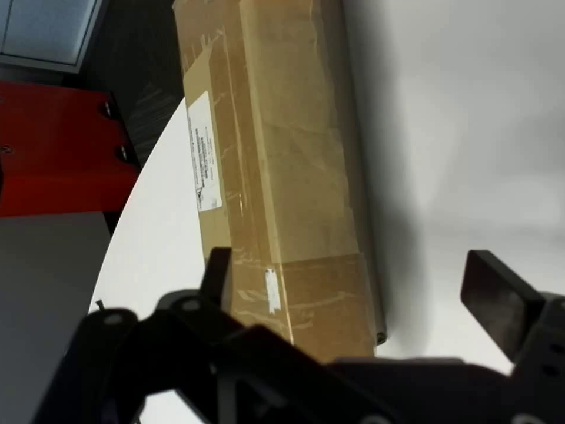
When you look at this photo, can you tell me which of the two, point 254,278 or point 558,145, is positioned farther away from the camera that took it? Point 254,278
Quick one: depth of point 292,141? 226 mm
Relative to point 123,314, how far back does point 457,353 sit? 129 mm
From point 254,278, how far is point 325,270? 46 mm
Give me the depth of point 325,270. 225 mm
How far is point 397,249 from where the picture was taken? 259 mm
